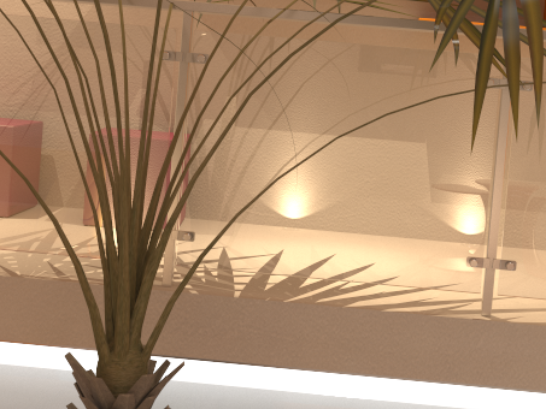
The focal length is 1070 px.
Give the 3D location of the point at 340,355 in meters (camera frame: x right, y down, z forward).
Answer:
(0.21, 0.46, 3.33)

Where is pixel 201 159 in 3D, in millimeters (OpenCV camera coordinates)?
(-219, -142, 3332)

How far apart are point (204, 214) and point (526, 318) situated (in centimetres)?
106

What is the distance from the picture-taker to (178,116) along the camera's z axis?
132 inches

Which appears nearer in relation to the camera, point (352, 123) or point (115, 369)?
point (115, 369)

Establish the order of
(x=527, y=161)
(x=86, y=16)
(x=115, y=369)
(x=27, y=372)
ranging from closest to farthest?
(x=115, y=369)
(x=527, y=161)
(x=27, y=372)
(x=86, y=16)

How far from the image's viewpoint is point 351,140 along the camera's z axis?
3278 mm

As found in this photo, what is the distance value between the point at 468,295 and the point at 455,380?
1.33ft

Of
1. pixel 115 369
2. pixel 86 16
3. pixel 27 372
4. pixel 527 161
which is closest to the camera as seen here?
pixel 115 369

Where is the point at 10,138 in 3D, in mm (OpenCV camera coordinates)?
(-818, -208, 3382)

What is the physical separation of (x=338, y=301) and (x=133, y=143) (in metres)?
0.81

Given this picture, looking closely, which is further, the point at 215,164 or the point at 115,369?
the point at 215,164

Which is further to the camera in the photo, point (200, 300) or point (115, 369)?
point (200, 300)

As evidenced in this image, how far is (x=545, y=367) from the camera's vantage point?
3.28 meters

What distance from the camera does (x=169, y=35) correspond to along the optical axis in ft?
10.8

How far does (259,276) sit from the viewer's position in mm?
3687

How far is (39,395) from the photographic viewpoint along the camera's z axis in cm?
348

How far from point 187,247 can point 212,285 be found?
18cm

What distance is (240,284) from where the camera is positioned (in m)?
3.53

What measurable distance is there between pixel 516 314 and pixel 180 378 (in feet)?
3.54

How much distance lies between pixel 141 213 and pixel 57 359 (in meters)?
0.83

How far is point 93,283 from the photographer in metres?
3.39

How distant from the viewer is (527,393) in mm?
3333
